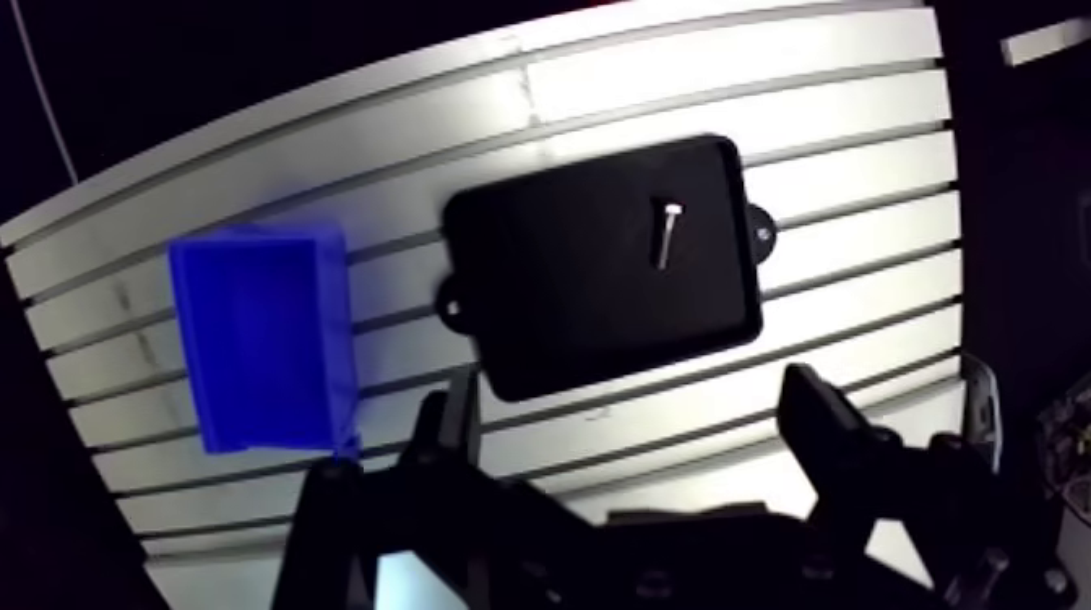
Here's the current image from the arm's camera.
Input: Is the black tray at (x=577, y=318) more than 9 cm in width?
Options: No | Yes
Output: Yes
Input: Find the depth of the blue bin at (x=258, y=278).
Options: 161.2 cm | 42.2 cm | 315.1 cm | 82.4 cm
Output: 42.2 cm
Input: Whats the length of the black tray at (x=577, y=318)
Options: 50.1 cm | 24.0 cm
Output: 24.0 cm
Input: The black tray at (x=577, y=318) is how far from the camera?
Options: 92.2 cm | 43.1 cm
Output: 43.1 cm
